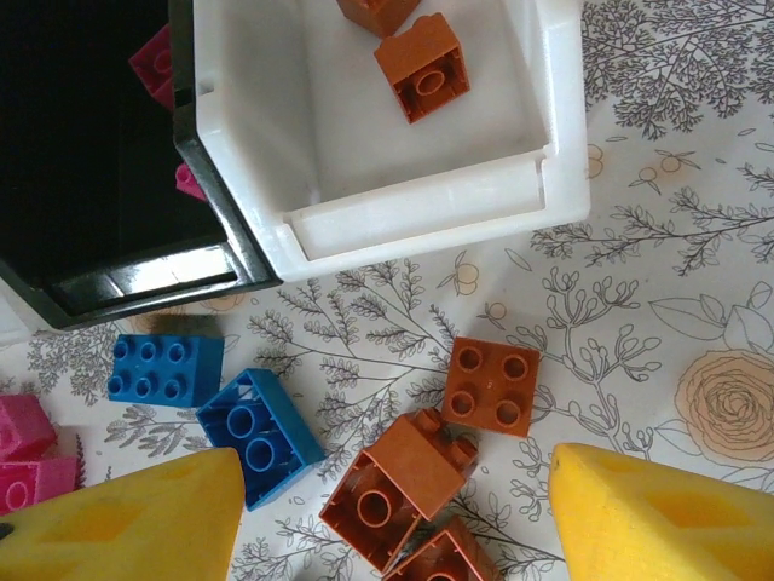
Q1. From the camera's view, is the claim 'the blue lego at column 160, row 369 is not right of the orange lego at column 452, row 556' mistaken?
[a] no [b] yes
A1. [a]

Q2. To drag the blue lego at column 160, row 369 away from the orange lego at column 452, row 556, should I pull it rightward in the picture?
[a] no [b] yes
A2. [a]

